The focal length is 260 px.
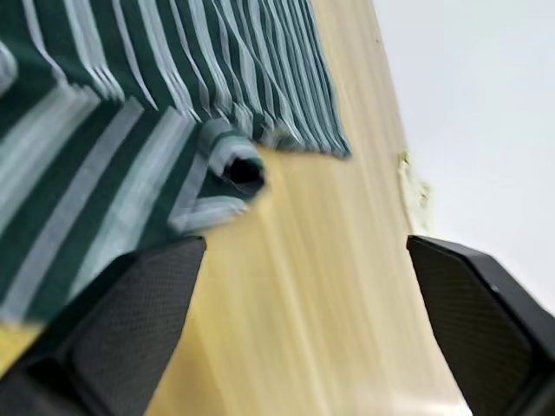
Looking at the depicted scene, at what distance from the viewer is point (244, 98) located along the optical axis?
218mm

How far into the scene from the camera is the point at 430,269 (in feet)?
0.272

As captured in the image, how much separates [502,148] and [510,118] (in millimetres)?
63

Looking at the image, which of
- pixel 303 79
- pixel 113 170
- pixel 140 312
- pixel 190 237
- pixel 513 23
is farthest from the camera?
pixel 513 23

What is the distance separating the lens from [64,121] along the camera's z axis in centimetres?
12.1

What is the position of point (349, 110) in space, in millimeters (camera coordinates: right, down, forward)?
(104, -179, 420)

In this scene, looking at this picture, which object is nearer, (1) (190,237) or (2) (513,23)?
(1) (190,237)

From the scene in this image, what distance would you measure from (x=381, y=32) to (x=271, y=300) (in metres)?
0.726

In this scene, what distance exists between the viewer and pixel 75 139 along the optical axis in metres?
0.124

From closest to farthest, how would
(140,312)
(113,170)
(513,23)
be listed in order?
(140,312), (113,170), (513,23)

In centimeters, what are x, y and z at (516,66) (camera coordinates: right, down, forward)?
(47.9, -32.3, 53.0)

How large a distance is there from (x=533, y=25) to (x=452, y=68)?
0.512 ft

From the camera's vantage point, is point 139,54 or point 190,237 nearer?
point 190,237

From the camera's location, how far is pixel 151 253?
0.068 meters

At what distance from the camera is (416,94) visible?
0.628 m

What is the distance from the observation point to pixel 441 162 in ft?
2.061

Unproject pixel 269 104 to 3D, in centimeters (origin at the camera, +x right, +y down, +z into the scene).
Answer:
(-1.3, -11.2, 24.8)

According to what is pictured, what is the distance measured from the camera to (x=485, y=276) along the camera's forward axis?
0.200ft

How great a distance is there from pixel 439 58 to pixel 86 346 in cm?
77.5

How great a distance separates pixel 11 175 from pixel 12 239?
0.026 meters

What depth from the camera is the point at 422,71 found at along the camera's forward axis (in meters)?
0.613

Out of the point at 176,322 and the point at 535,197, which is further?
the point at 535,197

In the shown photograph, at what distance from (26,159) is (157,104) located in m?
0.071
